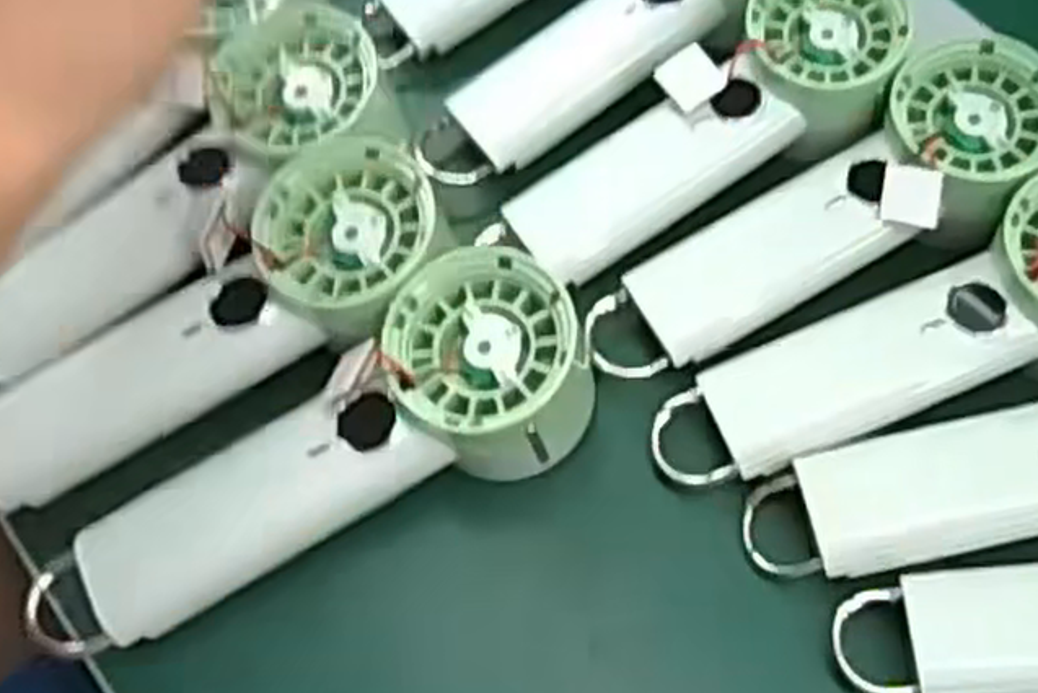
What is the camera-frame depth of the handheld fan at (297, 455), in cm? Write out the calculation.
Edges: (71, 548), (580, 326)
Actual span across the view ≈ 18.6 cm
Apparent span = √((580 - 71)² + (548 - 326)²) = 555 px
Focal length ≈ 1170 px
Depth = focal length · actual span / apparent span = 1170 · 18.6 / 555 = 39.2 cm
